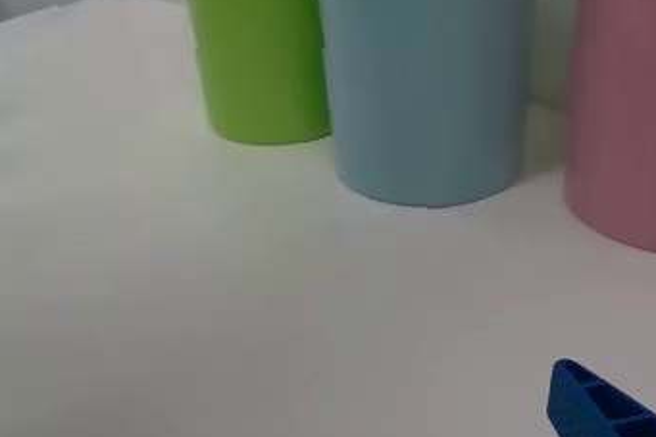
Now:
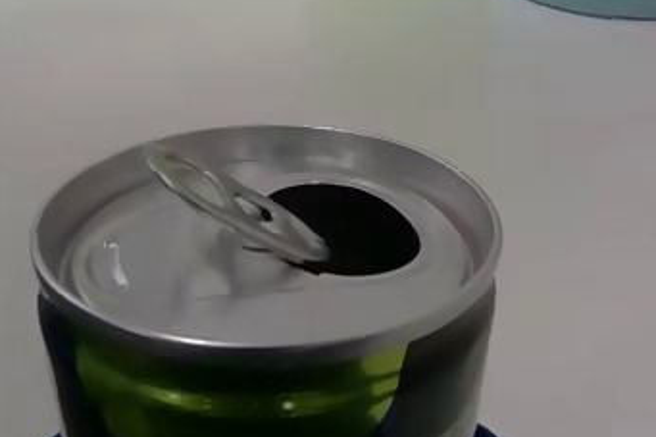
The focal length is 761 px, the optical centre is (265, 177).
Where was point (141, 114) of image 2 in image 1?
[60, 320]
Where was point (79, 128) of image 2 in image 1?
[16, 336]
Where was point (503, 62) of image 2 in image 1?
[319, 252]
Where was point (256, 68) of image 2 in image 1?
[144, 271]
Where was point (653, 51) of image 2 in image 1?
[427, 233]
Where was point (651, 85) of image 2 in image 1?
[416, 266]
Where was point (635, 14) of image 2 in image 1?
[422, 199]
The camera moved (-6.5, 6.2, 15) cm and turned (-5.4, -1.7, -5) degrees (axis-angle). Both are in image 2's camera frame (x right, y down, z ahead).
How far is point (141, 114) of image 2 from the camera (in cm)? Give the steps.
Same point in image 1: (60, 320)
Lens distortion: small
Corrected for the turn = (60, 320) rotated by (5.4, 1.7, 5) degrees = (78, 229)
Disparity in y = 229 - 114 = 115 px
Pixels from centre = 229 - 177 = 52 px
Depth = (focal length * move down - pixels from centre * move ahead) / disparity = (761 * 6.2 - 52 * 15) / 115 = (4718.2 - 780) / 115 = 3938.2 / 115 = 34.2 cm
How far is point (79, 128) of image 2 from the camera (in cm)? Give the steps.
Same point in image 1: (16, 336)
Lens distortion: small
Corrected for the turn = (16, 336) rotated by (5.4, 1.7, 5) degrees = (34, 241)
Disparity in y = 241 - 128 = 113 px
Pixels from centre = 241 - 177 = 64 px
Depth = (focal length * move down - pixels from centre * move ahead) / disparity = (761 * 6.2 - 64 * 15) / 113 = (4718.2 - 960) / 113 = 3758.2 / 113 = 33.3 cm
